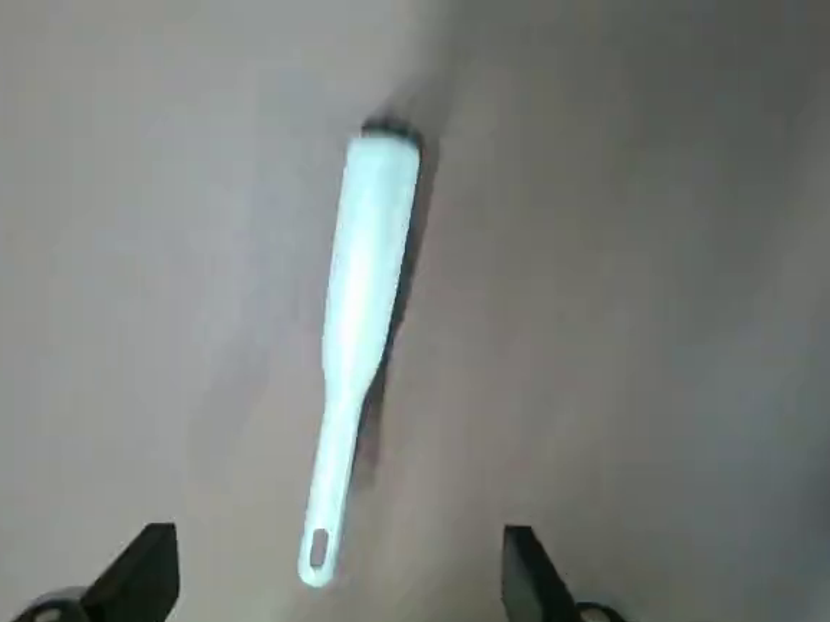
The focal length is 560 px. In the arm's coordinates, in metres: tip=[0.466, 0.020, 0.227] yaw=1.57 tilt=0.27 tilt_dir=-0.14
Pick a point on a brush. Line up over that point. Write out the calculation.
Brush: pixel (364, 288)
Where the gripper would land: (376, 317)
Gap right in the image: about -0.007 m
Gap up in the image: about 0.018 m
Image right, in the arm's axes = (cos(yaw), sin(yaw)) = (cos(1.57), sin(1.57)) = (0.001, 1.000)
Image up, in the arm's axes = (-sin(yaw), cos(yaw)) = (-1.000, 0.001)
Move = gap right * image right + gap up * image up = -0.007 * (0.001, 1.000) + 0.018 * (-1.000, 0.001) = (-0.018, -0.007) m
New position = tip + move = (0.466, 0.020) + (-0.018, -0.007) = (0.448, 0.013) m
Distance to move = sqrt((-0.018)^2 + (-0.007)^2) = 0.019 m
Lined up before the move (within 0.02 m)? 0.019 < 0.02, so yes
